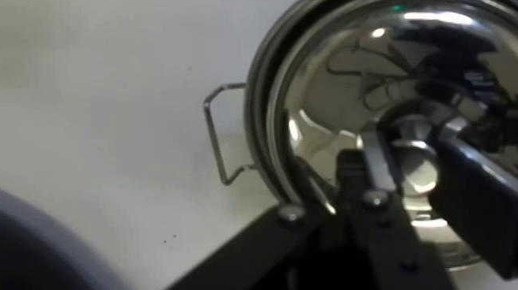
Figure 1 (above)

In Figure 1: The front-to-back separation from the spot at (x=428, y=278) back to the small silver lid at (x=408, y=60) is 64 millimetres.
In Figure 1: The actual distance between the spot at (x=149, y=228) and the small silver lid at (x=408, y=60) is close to 155 millimetres.
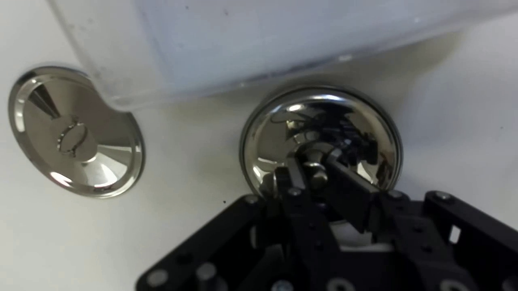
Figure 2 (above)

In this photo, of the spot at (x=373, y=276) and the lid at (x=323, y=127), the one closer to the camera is the spot at (x=373, y=276).
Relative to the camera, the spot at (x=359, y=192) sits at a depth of 129 millimetres.
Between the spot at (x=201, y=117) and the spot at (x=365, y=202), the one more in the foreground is the spot at (x=365, y=202).
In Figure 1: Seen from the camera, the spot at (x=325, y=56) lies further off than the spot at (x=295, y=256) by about 57 millimetres.
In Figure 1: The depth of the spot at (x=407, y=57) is 160 millimetres.
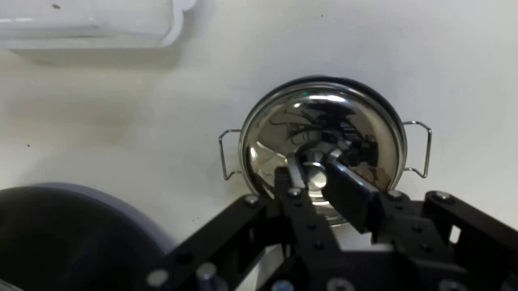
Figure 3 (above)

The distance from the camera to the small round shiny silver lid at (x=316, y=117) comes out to 163 millimetres.
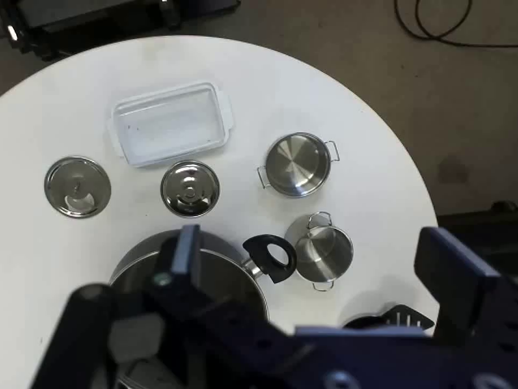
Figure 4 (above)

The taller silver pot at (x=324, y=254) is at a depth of 628 millimetres.
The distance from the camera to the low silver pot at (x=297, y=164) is 606 millimetres.
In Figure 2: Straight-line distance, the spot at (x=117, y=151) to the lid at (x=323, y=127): 147 millimetres.
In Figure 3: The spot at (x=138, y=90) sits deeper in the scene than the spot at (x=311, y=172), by 59 millimetres.
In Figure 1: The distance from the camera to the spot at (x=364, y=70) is 166 millimetres.
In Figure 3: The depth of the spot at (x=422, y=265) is 81 millimetres.
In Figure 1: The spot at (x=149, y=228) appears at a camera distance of 269 millimetres.
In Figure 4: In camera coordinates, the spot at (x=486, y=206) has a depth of 1639 millimetres.
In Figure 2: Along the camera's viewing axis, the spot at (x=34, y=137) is 222 millimetres out.
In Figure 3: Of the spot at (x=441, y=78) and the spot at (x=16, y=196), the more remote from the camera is the spot at (x=16, y=196).
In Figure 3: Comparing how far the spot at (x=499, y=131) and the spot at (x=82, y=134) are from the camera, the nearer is the spot at (x=499, y=131).
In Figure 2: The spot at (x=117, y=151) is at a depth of 215 millimetres.
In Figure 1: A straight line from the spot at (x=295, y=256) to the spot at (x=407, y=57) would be 76 millimetres long.
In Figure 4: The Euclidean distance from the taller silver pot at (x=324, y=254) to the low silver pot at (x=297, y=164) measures 148 millimetres.
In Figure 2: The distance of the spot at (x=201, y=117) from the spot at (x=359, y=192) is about 109 millimetres.
